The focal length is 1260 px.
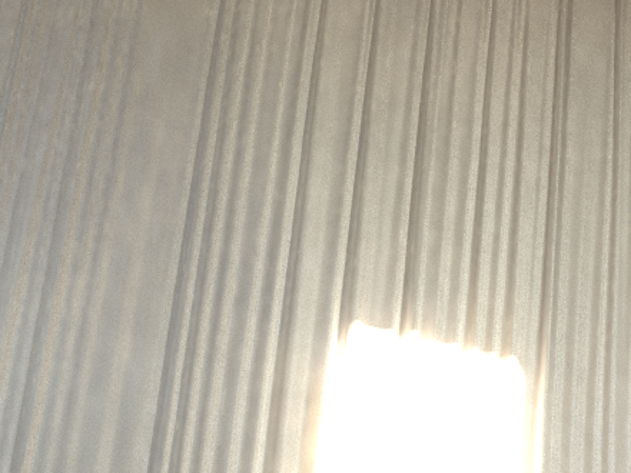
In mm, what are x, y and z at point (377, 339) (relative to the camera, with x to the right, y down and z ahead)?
(545, 931, 11433)

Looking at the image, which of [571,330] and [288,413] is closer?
[288,413]

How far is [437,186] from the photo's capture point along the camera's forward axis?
480 inches

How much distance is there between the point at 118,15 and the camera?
11.4 meters

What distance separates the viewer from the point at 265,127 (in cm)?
1164

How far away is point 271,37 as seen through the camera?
12.0 metres

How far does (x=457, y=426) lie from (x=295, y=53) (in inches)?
148

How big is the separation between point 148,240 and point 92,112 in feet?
4.07

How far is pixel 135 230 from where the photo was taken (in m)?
10.8

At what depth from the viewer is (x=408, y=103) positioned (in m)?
12.3

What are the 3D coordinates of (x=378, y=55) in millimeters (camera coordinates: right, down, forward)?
(580, -1720, 12312)

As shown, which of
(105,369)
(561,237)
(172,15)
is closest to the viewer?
(105,369)

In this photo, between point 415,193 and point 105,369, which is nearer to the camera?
point 105,369

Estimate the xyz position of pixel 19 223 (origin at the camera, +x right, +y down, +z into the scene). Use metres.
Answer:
(-2.49, -0.12, 10.43)

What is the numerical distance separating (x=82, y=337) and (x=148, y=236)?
111 centimetres

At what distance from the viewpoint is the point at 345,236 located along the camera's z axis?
11661 mm

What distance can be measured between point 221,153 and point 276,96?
2.72ft

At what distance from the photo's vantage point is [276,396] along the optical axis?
10929 mm

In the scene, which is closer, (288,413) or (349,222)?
(288,413)

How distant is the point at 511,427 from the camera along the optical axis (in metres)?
11.7

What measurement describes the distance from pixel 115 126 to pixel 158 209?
84cm

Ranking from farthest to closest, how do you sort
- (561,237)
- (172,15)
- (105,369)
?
(561,237) > (172,15) > (105,369)

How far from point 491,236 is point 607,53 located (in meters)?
2.54
